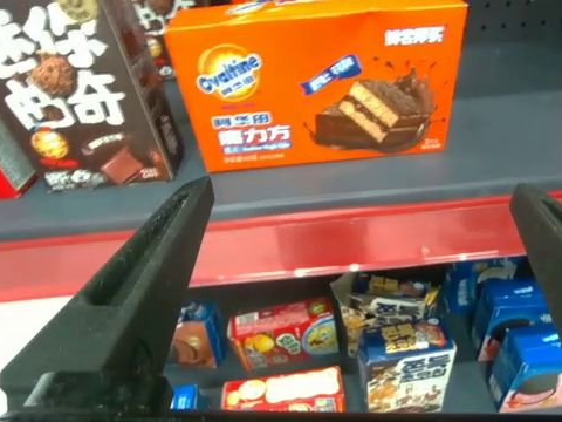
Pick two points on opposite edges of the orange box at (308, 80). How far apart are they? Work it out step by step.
Physical span ≈ 17.3 cm
Endpoints: (182, 92), (457, 66)
Span in pixels = √((457 - 182)² + (92 - 66)²) = 276 px
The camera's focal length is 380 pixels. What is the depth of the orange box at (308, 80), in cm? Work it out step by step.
Depth = focal length × physical span / span in pixels = 380 × 17.3 / 276 = 23.8 cm
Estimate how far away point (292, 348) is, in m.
0.593
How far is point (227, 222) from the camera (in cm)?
23.7
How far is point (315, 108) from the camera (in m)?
0.250
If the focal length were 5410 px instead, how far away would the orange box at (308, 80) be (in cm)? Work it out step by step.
Depth = focal length × physical span / span in pixels = 5410 × 17.3 / 276 = 339.1 cm
